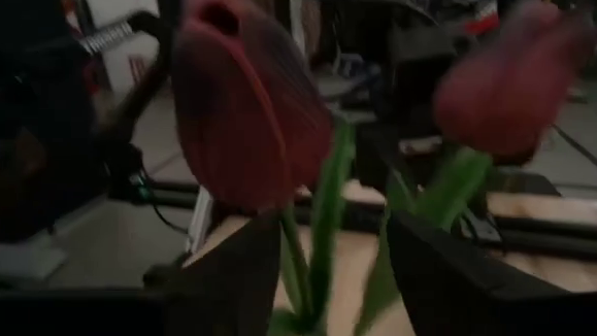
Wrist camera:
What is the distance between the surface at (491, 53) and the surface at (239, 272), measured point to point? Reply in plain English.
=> The segment joining the surface at (491, 53) and the surface at (239, 272) has a length of 88 mm.
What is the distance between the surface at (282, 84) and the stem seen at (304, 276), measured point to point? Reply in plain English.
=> The segment joining the surface at (282, 84) and the stem seen at (304, 276) has a length of 80 mm.
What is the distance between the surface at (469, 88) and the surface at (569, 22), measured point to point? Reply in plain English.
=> The segment joining the surface at (469, 88) and the surface at (569, 22) has a length of 28 mm.
